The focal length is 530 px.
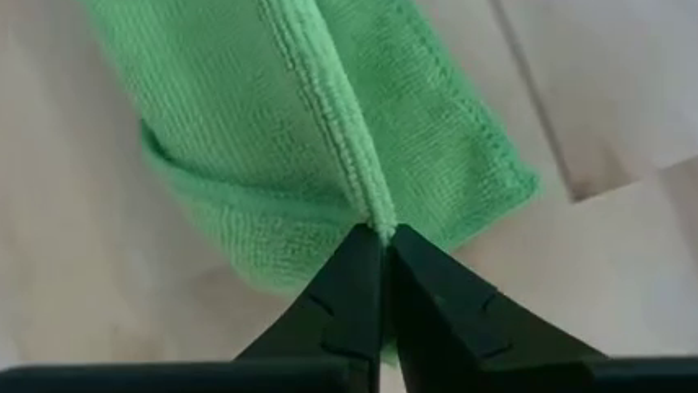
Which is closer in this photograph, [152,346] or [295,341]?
[295,341]

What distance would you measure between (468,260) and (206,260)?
3.20 inches

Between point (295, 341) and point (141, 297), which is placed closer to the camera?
point (295, 341)

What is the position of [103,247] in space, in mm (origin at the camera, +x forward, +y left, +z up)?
(170, 79, -16)

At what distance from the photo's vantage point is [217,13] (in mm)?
133

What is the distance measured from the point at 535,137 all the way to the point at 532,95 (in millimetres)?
13

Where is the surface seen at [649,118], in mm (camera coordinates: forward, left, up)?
(153, -88, 23)

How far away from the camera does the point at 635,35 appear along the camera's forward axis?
0.496 feet

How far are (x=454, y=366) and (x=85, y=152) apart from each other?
0.14m

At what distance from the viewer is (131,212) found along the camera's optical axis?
16.8cm

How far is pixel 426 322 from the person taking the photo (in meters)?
0.08

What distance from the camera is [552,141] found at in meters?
0.16

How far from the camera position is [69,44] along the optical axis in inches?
6.46

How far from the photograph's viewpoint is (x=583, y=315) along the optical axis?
161 millimetres

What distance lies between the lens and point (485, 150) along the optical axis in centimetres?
13.2

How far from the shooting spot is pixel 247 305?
0.553 ft

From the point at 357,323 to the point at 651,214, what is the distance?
12.6cm

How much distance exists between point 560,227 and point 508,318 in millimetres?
100

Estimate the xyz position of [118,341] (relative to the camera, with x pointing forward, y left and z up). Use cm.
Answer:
(17.3, 7.5, -4.7)

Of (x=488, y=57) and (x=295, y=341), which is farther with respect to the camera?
(x=488, y=57)

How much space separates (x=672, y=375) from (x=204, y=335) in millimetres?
154
